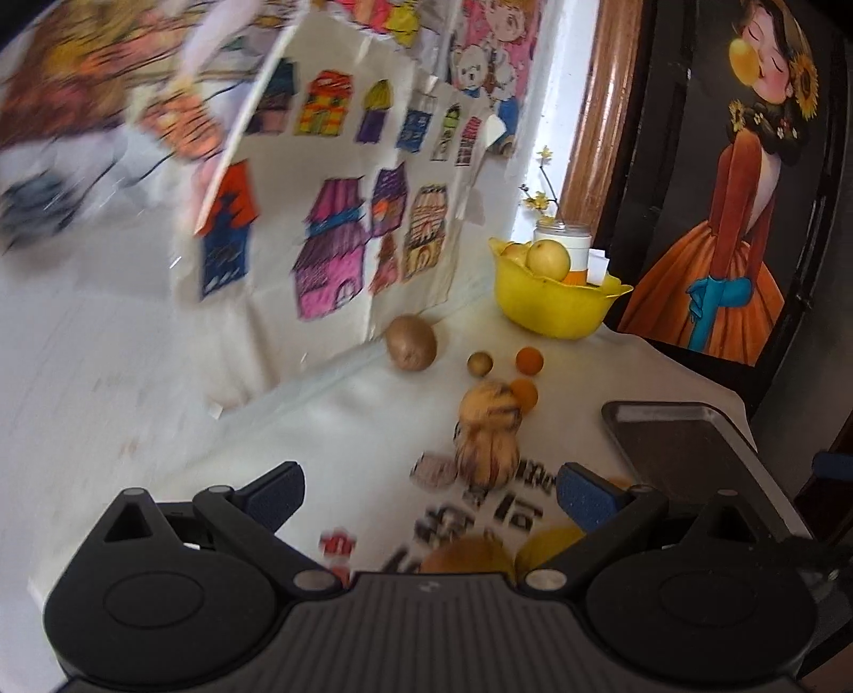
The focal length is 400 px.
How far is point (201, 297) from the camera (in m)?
0.20
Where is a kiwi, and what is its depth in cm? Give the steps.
Pixel: (410, 338)
Edge pixels: (405, 314), (416, 371)
Apparent size = √((416 - 405)² + (371 - 314)²) = 58 px
Actual size ≈ 5.8 cm
Depth = focal length × actual size / apparent size = 400 × 5.8 / 58 = 40.0 cm
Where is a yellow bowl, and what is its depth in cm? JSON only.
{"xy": [546, 306], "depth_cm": 49.5}
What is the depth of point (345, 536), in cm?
22.9
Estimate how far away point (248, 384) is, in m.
0.24
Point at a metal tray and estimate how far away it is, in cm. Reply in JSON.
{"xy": [685, 448], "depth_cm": 36.5}
